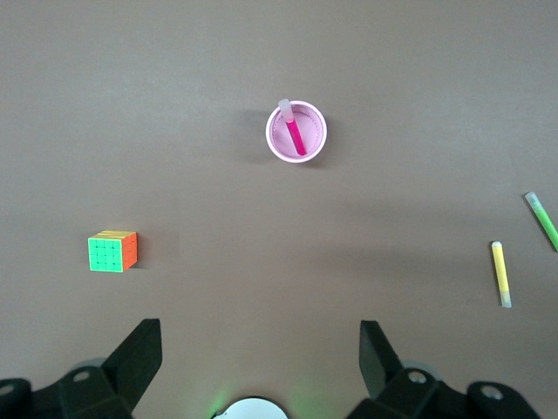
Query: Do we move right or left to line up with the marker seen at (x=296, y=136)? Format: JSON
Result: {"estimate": "right"}
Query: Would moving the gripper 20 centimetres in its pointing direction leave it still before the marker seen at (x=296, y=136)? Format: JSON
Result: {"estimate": true}
